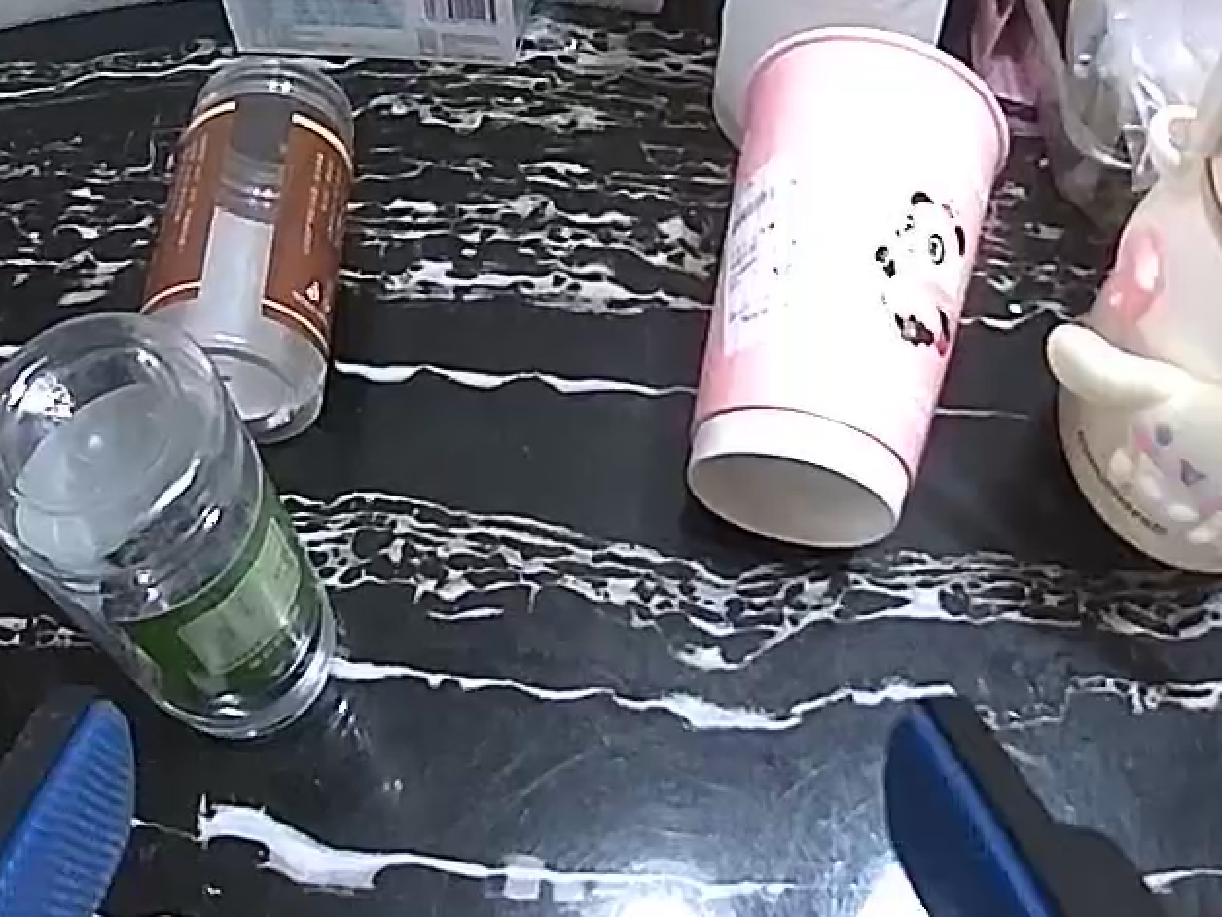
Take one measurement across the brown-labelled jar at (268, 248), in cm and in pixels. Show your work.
Physical size ≈ 5.9 cm
Edges: (154, 235), (342, 257)
Size in pixels = sqrt((342 - 154)^2 + (257 - 235)^2) = 189 px
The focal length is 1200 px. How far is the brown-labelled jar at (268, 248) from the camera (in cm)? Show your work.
Distance from the camera = focal length * physical size / size in pixels = 1200 * 5.9 / 189 = 37.5 cm
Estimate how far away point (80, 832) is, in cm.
10.5
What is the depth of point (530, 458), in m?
0.38
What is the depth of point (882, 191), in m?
0.33
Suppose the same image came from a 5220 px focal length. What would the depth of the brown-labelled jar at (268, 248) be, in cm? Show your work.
Distance from the camera = focal length * physical size / size in pixels = 5220 * 5.9 / 189 = 163.0 cm
